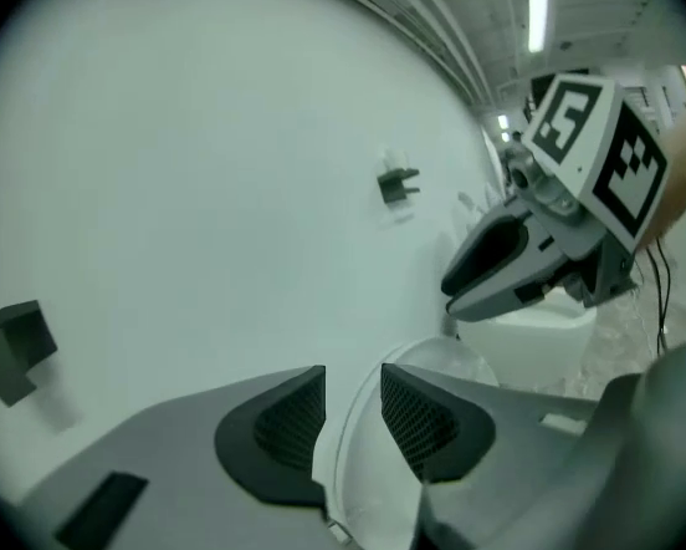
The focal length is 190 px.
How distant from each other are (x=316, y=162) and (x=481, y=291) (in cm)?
50.9

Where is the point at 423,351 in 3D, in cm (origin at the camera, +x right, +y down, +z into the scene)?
(10.3, 10.0, 22.3)

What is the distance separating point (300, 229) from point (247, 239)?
0.415ft

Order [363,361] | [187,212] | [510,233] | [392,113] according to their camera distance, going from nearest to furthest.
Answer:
1. [510,233]
2. [187,212]
3. [363,361]
4. [392,113]

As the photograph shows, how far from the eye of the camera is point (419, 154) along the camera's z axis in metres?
0.840

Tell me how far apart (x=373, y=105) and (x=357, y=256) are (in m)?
0.675

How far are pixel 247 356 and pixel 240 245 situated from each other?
0.233 m

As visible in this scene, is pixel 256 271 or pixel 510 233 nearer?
pixel 510 233

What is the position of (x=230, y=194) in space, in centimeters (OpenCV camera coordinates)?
(-23.5, -16.4, 34.4)

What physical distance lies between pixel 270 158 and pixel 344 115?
0.358 m

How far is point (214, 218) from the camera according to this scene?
327 mm

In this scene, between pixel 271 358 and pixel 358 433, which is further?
pixel 271 358

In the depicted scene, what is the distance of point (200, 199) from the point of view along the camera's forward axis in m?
0.308

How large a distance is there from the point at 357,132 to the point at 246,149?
15.99 inches

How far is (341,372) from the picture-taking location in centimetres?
51.6

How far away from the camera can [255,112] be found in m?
0.355

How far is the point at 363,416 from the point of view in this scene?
7.30 inches

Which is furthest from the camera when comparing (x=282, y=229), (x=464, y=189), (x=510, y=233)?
(x=464, y=189)

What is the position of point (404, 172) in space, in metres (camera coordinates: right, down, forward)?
(0.207, -0.351, 0.572)

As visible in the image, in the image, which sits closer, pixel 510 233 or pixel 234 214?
pixel 510 233

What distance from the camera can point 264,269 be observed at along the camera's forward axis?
1.293ft

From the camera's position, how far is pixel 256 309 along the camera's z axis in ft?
1.255

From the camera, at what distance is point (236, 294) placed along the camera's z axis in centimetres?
35.8
